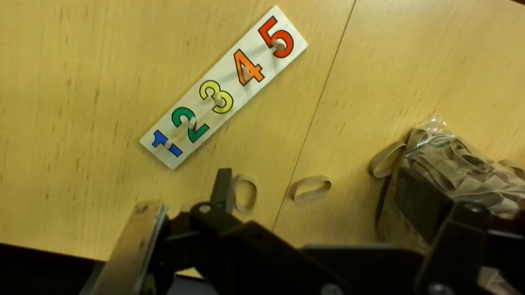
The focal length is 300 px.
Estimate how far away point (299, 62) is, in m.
0.333
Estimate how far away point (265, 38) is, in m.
0.314
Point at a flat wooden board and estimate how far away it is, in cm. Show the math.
Pixel: (201, 102)
Edges: (158, 158), (292, 24)
Size in pixels = √((292 − 158)² + (158 − 24)²) = 190 px
Actual size ≈ 21.4 cm
Distance = focal length × actual size ÷ size in pixels = 300 × 21.4 ÷ 190 = 33.8 cm
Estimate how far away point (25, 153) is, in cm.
36.0
